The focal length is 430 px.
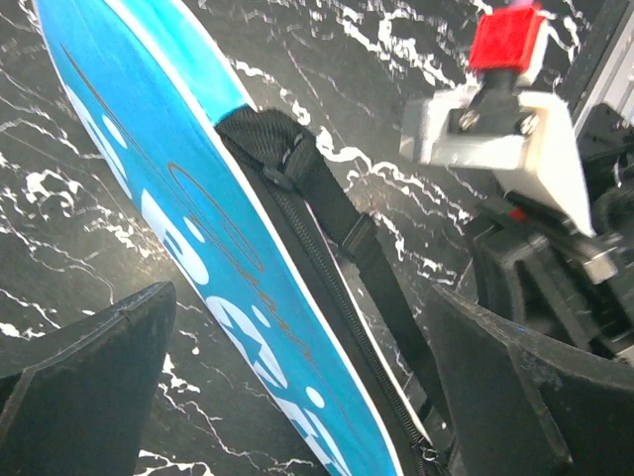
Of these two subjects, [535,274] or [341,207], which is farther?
[341,207]

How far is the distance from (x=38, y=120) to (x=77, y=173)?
5.4cm

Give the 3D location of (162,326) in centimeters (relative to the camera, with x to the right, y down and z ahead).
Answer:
(-4.8, 2.8, 13.2)

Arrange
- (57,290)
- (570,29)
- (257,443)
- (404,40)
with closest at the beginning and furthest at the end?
(57,290), (257,443), (404,40), (570,29)

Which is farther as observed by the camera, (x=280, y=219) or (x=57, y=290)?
(x=57, y=290)

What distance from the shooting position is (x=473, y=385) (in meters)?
0.106

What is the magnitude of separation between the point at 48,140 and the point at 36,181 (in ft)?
0.121

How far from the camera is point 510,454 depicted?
87 mm

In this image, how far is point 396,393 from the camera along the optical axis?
210 millimetres

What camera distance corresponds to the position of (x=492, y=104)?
0.143 meters

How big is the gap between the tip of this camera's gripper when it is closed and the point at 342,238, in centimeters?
6.6

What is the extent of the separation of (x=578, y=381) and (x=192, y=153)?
154 mm

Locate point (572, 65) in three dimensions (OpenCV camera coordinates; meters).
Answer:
(0.302, -0.203, 0.514)

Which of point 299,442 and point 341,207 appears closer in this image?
point 341,207

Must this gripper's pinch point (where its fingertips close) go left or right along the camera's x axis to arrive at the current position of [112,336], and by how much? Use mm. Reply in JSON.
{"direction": "left", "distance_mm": 41}

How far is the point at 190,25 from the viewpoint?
159 mm

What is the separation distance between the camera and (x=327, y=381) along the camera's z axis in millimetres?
226

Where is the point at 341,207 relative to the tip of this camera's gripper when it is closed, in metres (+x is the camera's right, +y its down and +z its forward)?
(0.018, -0.033, 0.051)

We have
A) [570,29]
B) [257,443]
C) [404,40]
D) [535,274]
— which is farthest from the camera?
[570,29]

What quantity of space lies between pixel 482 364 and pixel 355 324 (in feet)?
0.314

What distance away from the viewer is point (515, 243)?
158mm

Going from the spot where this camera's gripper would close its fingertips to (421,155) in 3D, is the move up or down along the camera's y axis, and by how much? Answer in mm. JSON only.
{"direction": "up", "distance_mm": 49}

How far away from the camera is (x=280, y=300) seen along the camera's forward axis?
0.690 feet

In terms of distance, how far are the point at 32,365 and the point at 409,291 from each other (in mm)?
390

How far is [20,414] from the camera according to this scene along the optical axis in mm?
66

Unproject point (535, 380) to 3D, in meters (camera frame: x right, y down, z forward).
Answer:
(0.040, 0.026, 0.078)

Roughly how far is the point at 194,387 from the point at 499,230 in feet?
0.983
